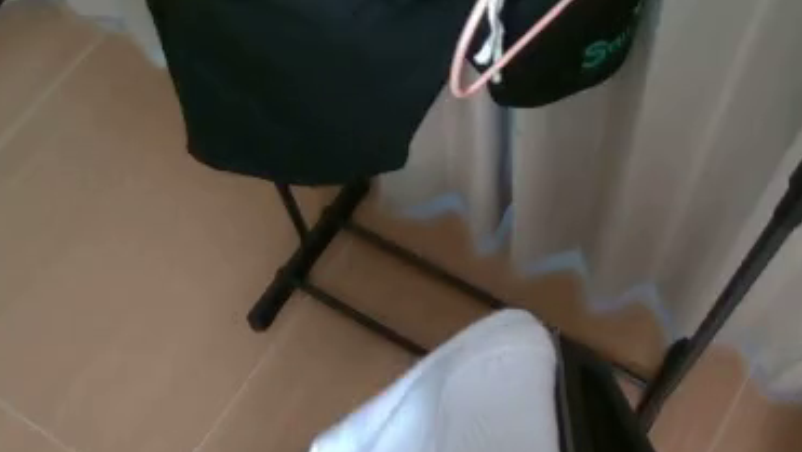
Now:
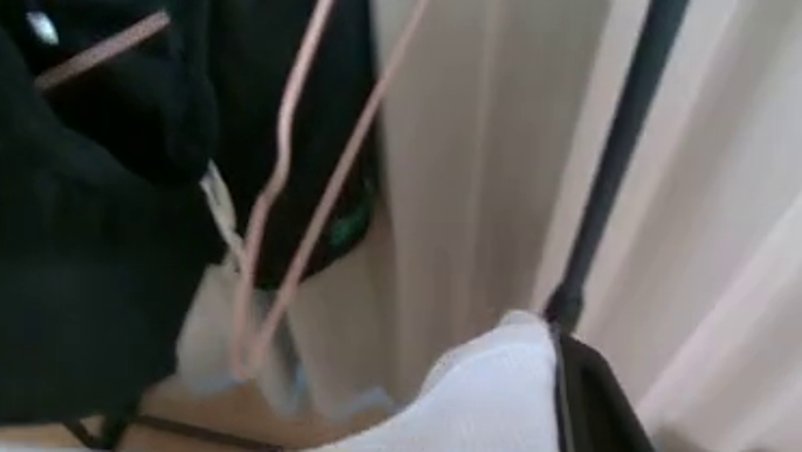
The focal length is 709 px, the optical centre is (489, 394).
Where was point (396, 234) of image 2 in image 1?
[650, 76]
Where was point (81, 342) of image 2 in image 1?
[336, 102]
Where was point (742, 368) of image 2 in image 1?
out of view
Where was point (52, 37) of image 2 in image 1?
out of view
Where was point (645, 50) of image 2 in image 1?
out of view
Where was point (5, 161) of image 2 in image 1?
out of view
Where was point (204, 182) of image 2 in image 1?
out of view
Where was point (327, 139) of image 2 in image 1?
out of view
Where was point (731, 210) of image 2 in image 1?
out of view
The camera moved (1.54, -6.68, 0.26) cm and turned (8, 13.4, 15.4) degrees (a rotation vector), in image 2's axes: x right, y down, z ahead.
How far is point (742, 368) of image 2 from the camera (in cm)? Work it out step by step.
Match in image 1: out of view, so can't triangulate
Depth ≈ 105.4 cm
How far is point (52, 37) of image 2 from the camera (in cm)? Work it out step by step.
Match in image 1: out of view, so can't triangulate
Depth ≈ 45.3 cm
